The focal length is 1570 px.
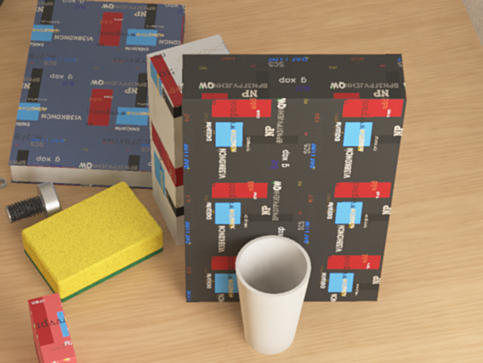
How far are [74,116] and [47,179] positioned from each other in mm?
72

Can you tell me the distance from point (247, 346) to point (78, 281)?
170 millimetres

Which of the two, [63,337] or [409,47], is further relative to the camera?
[409,47]

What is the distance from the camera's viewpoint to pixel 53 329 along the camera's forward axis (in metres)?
1.360

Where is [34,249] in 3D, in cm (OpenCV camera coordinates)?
(-19.5, 6.4, 147.2)

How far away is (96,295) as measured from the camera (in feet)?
4.852

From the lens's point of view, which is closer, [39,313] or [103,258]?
[39,313]

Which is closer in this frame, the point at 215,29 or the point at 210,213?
the point at 210,213

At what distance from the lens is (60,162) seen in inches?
60.73

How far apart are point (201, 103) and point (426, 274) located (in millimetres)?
356

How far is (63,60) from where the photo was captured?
5.342 ft

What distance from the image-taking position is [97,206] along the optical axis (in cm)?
150.4

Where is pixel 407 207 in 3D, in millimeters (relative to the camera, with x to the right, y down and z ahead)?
(164, 26, 1551)

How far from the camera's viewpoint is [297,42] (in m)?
1.689

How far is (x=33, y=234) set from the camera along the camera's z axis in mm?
1482

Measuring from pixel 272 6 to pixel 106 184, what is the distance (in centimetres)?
30.5

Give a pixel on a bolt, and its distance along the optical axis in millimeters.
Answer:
[35, 204], 1513 millimeters

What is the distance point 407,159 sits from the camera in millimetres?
1589

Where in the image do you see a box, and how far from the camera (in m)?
[290, 165], 1.319 m
